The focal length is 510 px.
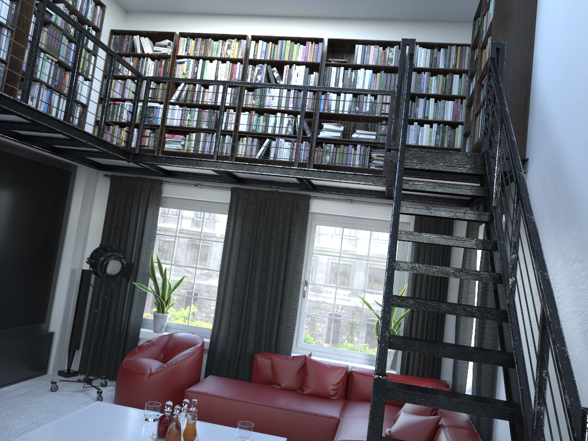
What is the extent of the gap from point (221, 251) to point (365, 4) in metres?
3.26

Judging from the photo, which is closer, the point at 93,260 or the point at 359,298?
the point at 93,260

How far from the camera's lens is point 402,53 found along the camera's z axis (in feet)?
12.2

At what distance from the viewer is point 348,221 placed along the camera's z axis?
19.1 feet

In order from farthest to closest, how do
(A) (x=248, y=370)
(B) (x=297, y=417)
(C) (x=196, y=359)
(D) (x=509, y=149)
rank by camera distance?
(A) (x=248, y=370), (C) (x=196, y=359), (B) (x=297, y=417), (D) (x=509, y=149)

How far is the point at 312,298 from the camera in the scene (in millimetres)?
5803

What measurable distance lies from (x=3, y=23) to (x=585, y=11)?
4272 millimetres

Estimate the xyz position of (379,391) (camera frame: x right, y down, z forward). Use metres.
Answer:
(0.24, 0.54, 1.44)

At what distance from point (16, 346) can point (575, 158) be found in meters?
5.36

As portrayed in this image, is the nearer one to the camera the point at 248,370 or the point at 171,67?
the point at 248,370

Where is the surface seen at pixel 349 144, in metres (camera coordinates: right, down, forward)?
(0.63, -0.62, 5.74)

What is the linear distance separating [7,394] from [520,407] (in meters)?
4.85

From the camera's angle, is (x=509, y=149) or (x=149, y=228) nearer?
(x=509, y=149)

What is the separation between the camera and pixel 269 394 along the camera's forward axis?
15.5ft

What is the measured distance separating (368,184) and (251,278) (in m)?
1.82

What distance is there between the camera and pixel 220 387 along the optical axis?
15.7ft

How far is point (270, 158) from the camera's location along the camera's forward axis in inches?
224

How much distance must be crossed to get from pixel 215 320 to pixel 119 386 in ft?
3.95

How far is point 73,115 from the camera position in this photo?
5326 millimetres

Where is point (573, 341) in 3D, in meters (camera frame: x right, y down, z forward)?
(1.27, 0.64, 2.31)

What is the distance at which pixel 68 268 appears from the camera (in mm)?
5962

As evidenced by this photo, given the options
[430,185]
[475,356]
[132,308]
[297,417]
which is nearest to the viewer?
[475,356]

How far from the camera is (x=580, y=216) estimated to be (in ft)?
7.83
